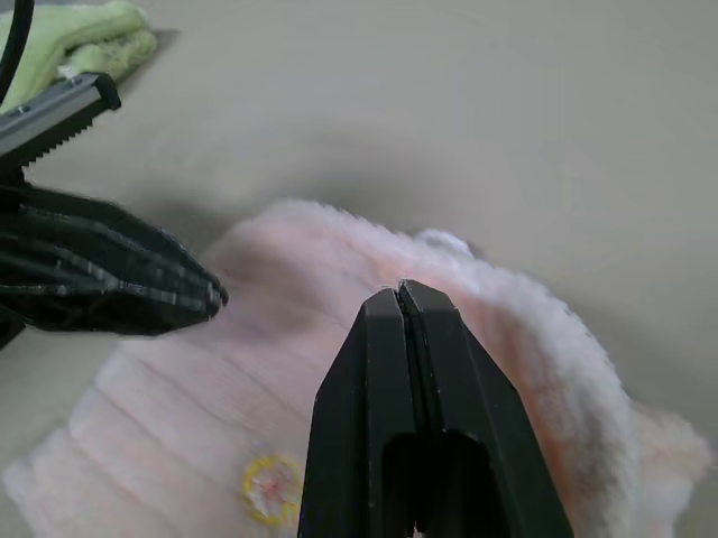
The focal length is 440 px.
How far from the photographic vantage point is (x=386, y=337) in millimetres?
72

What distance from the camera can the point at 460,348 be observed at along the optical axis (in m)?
0.069

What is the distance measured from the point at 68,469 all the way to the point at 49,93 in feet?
0.451

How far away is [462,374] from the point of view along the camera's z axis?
0.211 ft

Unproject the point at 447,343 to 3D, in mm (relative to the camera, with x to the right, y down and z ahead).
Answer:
(15, 12, 69)

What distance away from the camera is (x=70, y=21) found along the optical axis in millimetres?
369

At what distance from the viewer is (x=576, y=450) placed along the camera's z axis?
0.079 metres

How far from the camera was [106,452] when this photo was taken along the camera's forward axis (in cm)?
16.5

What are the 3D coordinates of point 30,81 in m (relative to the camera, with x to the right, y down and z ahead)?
(-0.250, -0.146, 0.337)

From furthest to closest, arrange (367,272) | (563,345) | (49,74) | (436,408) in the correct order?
(49,74) → (367,272) → (563,345) → (436,408)

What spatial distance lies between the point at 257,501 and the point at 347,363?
91 mm

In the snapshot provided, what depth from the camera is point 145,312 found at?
107mm

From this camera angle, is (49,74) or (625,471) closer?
(625,471)

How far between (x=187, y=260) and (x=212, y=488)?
0.081 m

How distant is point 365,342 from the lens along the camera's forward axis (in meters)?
0.072

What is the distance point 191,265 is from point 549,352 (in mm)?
85

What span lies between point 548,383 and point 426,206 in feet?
0.402

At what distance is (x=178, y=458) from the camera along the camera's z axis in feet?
0.498

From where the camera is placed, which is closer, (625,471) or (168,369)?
(625,471)

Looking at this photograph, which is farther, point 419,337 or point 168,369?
point 168,369

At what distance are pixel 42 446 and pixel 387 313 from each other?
176mm

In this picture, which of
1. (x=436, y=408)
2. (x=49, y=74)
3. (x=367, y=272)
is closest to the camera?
(x=436, y=408)

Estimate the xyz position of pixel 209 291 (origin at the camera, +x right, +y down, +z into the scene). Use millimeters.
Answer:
(-36, 6, 109)
